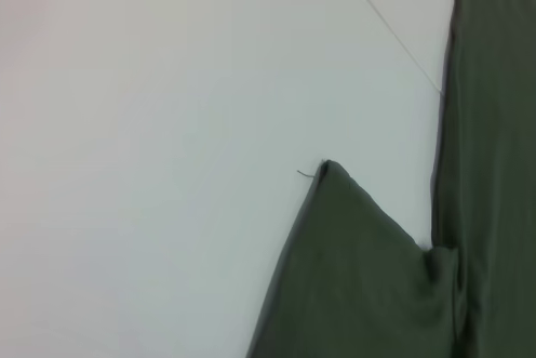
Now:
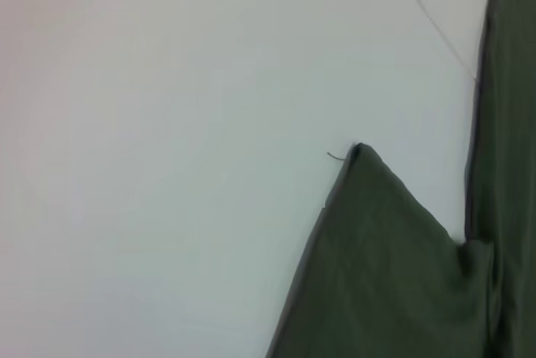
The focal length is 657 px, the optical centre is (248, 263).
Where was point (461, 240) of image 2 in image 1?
[428, 246]
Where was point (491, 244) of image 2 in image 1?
[455, 250]
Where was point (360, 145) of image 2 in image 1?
[328, 162]
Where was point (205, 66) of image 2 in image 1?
[180, 96]
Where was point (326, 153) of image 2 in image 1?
[296, 170]
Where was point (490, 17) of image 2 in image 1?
[454, 31]
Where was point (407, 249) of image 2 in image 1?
[376, 258]
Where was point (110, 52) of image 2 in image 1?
[91, 89]
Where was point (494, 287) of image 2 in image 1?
[459, 290]
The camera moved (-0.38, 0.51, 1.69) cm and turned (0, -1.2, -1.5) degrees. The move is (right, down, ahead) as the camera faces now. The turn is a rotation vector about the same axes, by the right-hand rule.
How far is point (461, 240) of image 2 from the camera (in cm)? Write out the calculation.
Match in image 1: (428, 246)
Lens distortion: small
Without the rotation = (428, 246) rotated by (0, 1.2, 1.5) degrees = (443, 251)
Shift in x = 443 - 461 = -18 px
Pixels from centre = 443 - 248 = 195 px
Depth = (focal length * move right - pixels from centre * move ahead) / shift = (657 * (-0.38) - 195 * 1.69) / (-18) = (-249.66 - 329.55) / (-18) = -579.21 / (-18) = 32.2 cm
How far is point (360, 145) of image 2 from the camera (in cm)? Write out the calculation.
Match in image 1: (328, 162)
Lens distortion: small
Without the rotation = (328, 162) rotated by (0, 1.2, 1.5) degrees = (345, 164)
Shift in y = 164 - 145 = 19 px
Pixels from centre = 164 - 263 = -99 px
Depth = (focal length * move down - pixels from centre * move ahead) / shift = (657 * 0.51 - (-99) * 1.69) / 19 = (335.07 - (-167.31)) / 19 = 502.38 / 19 = 26.4 cm
